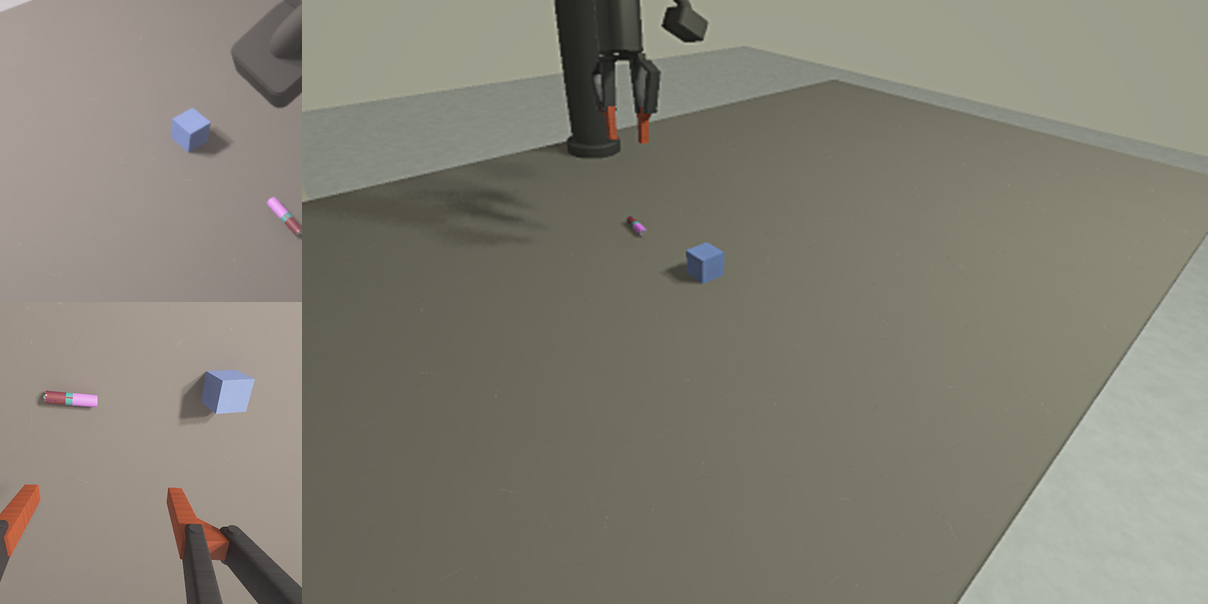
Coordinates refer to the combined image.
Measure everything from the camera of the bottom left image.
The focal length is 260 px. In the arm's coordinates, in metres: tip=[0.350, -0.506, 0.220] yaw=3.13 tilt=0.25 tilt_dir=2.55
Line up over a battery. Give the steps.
Battery: at (71, 399)
Spot straight below the gripper: (85, 404)
Error right in the picture ≈ -0.013 m
Error up in the picture ≈ 0.010 m
Picture right, in the arm's axes = (cos(yaw), sin(yaw)) = (cos(3.13), sin(3.13)) = (-1.000, 0.012)
Picture up, in the arm's axes = (-sin(yaw), cos(yaw)) = (-0.012, -1.000)
Move = error right × picture right + error up × picture up = -0.013 × (-1.000, 0.012) + 0.010 × (-0.012, -1.000) = (0.013, -0.010) m
Target = tip + move = (0.350, -0.506) + (0.013, -0.010) = (0.363, -0.516) m
Length of the move = √(0.013² + (-0.010)²) = 0.016 m
Lined up to begin with (within 0.02 m)? 0.016 < 0.02, so yes
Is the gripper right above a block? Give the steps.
Block: at (226, 391)
Spot straight below the gripper: (85, 404)
Error right in the picture ≈ 0.120 m
Error up in the picture ≈ 0.017 m
Picture right, in the arm's axes = (cos(yaw), sin(yaw)) = (cos(3.13), sin(3.13)) = (-1.000, 0.012)
Picture up, in the arm's axes = (-sin(yaw), cos(yaw)) = (-0.012, -1.000)
Move = error right × picture right + error up × picture up = 0.120 × (-1.000, 0.012) + 0.017 × (-0.012, -1.000) = (-0.120, -0.016) m
Target = tip + move = (0.350, -0.506) + (-0.120, -0.016) = (0.230, -0.522) m
Length of the move = √((-0.120)² + (-0.016)²) = 0.121 m
Lined up (within 0.02 m)? 0.121 ≥ 0.02, so no
